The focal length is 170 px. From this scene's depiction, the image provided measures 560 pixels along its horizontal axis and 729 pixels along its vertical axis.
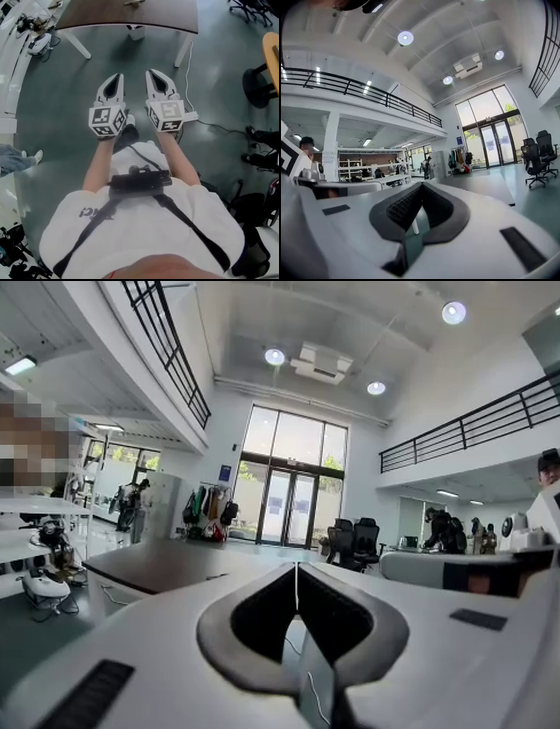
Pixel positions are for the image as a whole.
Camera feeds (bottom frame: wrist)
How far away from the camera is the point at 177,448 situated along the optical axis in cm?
474.4

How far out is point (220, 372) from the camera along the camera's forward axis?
445.4 cm

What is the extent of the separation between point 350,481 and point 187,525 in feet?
17.171

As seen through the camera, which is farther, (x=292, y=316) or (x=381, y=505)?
(x=381, y=505)

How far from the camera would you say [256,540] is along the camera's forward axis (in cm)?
545.3

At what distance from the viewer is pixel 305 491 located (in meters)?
5.678

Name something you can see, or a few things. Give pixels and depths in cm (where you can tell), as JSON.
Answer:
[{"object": "balcony railings", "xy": [150, 313]}, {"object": "tall glazed entrance", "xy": [298, 489], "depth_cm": 564.8}]

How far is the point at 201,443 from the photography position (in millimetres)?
4511

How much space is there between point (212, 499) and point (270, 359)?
413.0 cm

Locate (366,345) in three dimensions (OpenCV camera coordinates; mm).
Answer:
(2483, -4591, 3362)

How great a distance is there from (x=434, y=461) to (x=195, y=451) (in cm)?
651.1

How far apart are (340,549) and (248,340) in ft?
20.093

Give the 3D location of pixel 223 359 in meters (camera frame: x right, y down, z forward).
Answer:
(-1.879, -4.440, 4.171)

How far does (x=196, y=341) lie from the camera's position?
279.9 cm

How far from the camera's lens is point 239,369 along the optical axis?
471.4 cm

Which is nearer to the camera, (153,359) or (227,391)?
(153,359)

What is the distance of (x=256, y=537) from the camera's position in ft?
17.887
